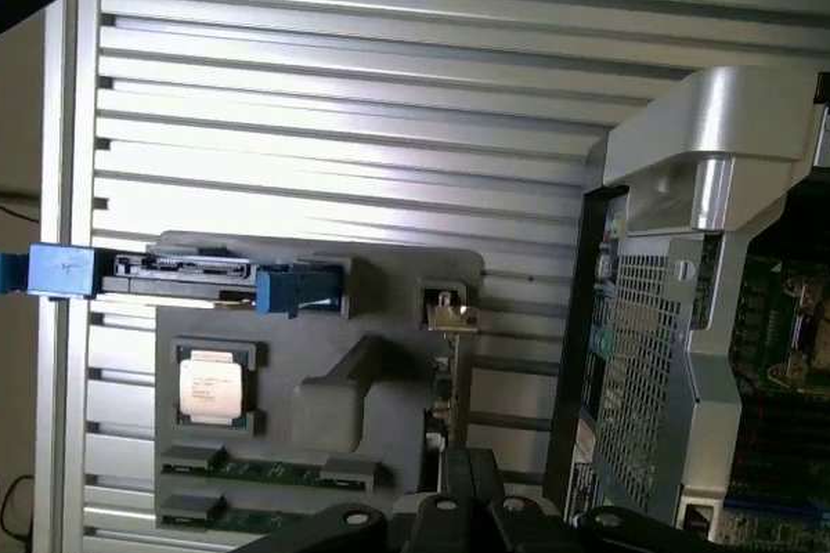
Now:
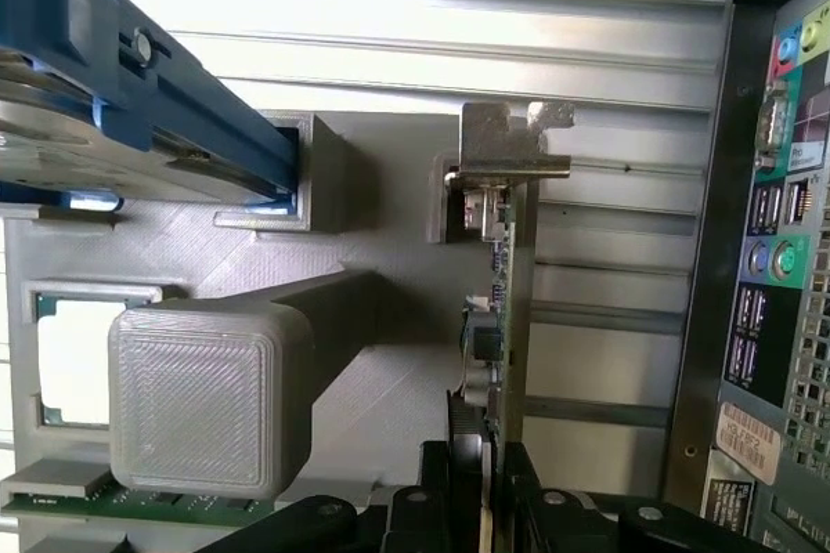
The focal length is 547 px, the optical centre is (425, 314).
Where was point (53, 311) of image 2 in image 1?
[189, 357]
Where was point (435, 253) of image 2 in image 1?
[416, 327]
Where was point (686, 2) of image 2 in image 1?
[561, 183]
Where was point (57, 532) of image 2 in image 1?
[180, 491]
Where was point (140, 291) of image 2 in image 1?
[244, 346]
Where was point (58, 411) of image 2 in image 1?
[189, 416]
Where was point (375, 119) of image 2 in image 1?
[382, 248]
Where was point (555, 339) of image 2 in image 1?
[488, 377]
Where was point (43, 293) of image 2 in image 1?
[182, 346]
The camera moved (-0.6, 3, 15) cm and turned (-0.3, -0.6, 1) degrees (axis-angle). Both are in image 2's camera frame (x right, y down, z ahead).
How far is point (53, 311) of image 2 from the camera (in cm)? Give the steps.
Match in image 1: (189, 357)
Lens distortion: small
Corrected for the turn = (189, 357) rotated by (0.3, 0.6, -1) degrees = (197, 358)
Disparity in x = 197 - 53 = 144 px
Pixels from centre = 197 - 425 = -228 px
Depth = (focal length · move right - pixels from centre · move ahead) / disparity = (547 · (-0.6) - (-228) · 15) / 144 = (-328.2 - (-3420)) / 144 = 3091.8 / 144 = 21.5 cm
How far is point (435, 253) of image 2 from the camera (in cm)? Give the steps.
Match in image 1: (416, 327)
Lens distortion: small
Corrected for the turn = (416, 327) rotated by (0.3, 0.6, -1) degrees = (422, 324)
Disparity in y = 324 - 253 = 71 px
Pixels from centre = 324 - 314 = 10 px
Depth = (focal length · move down - pixels from centre · move ahead) / disparity = (547 · 3 - 10 · 15) / 71 = (1641 - 150) / 71 = 1491 / 71 = 21.0 cm
